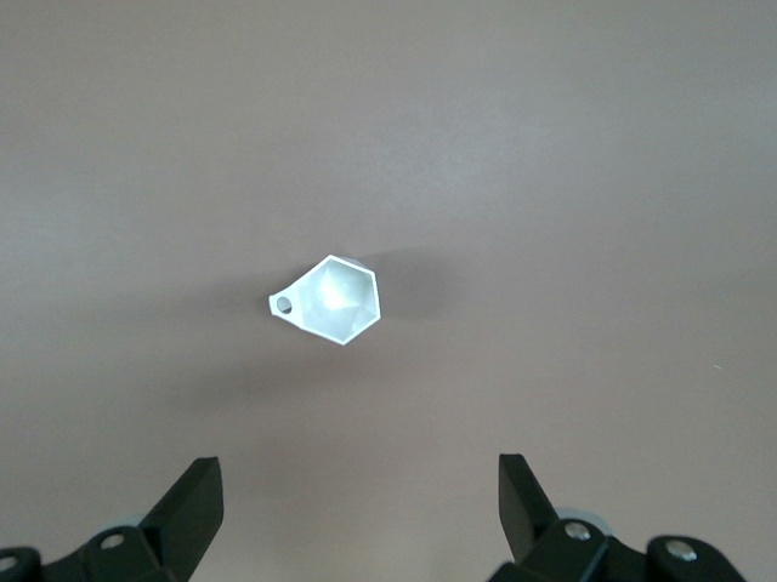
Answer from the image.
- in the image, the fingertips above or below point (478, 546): above
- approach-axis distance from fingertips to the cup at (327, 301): 36.5 centimetres
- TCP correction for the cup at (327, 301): 5.8 centimetres left, 0.8 centimetres up
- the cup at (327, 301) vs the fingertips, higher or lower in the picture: higher
